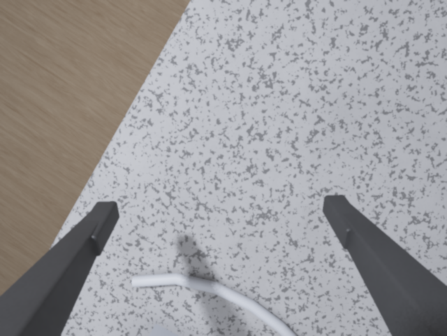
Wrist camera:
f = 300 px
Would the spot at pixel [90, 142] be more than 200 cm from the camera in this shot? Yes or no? no
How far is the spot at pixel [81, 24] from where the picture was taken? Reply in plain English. I'd estimate 94.1 cm.
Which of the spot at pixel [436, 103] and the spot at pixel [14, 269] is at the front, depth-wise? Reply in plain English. The spot at pixel [436, 103] is closest.
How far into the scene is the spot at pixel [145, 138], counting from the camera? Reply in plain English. That's 17.9 cm.
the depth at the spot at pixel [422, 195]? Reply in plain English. The spot at pixel [422, 195] sits about 16.3 cm away.
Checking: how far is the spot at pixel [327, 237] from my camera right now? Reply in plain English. Close to 17.3 cm.
